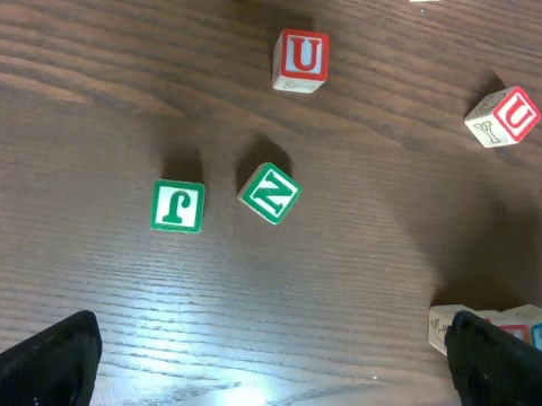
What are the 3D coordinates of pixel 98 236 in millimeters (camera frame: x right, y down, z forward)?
(-115, 22, 243)

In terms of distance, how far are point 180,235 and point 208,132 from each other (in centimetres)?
7.3

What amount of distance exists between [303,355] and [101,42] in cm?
25.8

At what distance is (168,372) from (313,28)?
0.263m

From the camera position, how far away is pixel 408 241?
0.917 ft

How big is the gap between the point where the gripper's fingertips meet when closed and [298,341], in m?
0.187

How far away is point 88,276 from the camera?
0.243 meters

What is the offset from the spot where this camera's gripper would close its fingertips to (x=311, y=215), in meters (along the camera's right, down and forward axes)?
(0.030, -0.025, 0.171)

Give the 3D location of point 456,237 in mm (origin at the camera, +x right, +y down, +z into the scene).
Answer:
(145, 27, 286)

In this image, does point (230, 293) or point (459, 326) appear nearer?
point (459, 326)

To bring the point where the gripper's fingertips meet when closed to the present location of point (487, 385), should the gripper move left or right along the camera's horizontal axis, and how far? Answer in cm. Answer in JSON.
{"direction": "right", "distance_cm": 4.6}

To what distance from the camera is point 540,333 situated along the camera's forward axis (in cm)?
26.4

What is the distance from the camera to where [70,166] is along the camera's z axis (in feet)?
0.782

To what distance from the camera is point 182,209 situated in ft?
0.725

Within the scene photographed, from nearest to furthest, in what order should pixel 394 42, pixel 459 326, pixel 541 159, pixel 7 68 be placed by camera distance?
pixel 459 326
pixel 7 68
pixel 394 42
pixel 541 159

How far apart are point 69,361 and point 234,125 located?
19.4 cm

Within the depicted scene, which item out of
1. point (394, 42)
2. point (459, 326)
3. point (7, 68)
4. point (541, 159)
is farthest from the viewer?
point (541, 159)

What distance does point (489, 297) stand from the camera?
29.3 cm

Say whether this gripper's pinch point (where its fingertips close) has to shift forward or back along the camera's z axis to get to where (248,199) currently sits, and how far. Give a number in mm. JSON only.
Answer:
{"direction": "forward", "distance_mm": 132}

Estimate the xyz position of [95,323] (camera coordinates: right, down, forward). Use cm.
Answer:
(-4.6, 3.2, 9.6)

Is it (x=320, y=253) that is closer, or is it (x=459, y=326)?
(x=459, y=326)

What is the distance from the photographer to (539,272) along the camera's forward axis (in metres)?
0.300

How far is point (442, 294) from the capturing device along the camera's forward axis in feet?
0.938

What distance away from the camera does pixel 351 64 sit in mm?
267

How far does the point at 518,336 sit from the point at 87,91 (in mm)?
343

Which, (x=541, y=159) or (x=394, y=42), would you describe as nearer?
(x=394, y=42)

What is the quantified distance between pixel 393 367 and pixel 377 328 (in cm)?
3.4
